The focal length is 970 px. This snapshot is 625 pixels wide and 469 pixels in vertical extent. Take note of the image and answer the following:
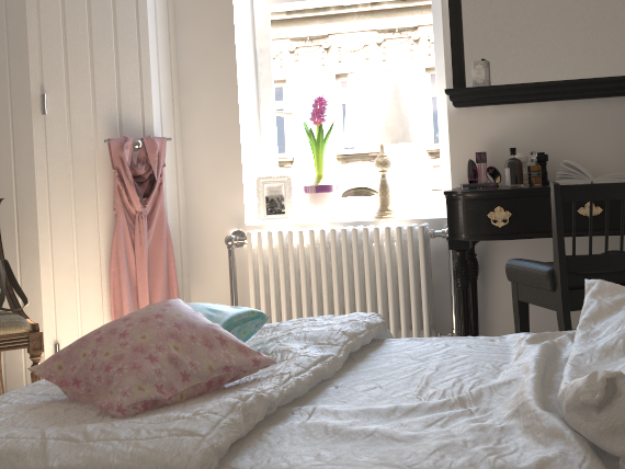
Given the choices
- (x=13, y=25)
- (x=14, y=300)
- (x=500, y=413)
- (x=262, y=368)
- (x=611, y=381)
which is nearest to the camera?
(x=611, y=381)

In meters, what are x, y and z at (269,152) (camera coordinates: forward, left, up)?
(4.61, 0.21, 0.39)

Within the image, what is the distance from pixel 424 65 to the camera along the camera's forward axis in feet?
14.3

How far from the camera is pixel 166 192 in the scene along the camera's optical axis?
4302 millimetres

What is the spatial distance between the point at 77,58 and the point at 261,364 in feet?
7.89

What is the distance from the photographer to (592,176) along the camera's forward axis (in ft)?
12.6

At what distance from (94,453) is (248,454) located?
0.82 ft

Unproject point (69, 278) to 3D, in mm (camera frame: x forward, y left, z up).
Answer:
(4057, 1006, -181)

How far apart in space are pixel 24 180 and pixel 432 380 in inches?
95.8

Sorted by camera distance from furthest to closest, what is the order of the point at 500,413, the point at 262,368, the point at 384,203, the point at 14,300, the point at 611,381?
the point at 384,203
the point at 14,300
the point at 262,368
the point at 500,413
the point at 611,381

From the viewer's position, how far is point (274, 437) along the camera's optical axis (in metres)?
1.72

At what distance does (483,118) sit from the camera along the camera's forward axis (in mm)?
4059

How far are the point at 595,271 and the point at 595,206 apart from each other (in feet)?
2.03

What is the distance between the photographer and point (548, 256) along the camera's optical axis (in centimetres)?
403

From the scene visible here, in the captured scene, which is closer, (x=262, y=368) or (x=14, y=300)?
(x=262, y=368)

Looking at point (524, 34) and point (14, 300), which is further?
point (524, 34)

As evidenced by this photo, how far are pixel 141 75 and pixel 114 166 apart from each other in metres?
0.43

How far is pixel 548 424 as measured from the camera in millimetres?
1568

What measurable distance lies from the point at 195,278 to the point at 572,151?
1789 millimetres

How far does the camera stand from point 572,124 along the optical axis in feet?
13.0

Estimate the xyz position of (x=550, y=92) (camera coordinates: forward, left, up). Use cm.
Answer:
(392, -98, 58)

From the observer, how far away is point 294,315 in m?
4.21
